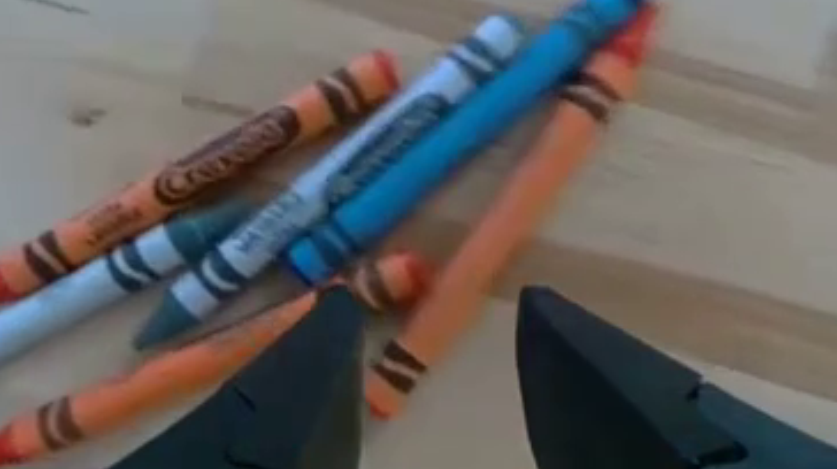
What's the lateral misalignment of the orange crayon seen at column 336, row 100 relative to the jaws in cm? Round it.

2 cm left

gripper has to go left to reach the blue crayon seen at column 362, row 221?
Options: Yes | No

Yes

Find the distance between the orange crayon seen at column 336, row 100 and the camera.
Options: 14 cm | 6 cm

14 cm

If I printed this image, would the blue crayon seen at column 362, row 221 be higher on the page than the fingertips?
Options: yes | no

yes

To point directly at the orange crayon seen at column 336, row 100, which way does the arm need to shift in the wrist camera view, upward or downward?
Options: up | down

up

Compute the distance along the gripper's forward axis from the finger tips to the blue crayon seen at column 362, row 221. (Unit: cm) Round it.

3 cm

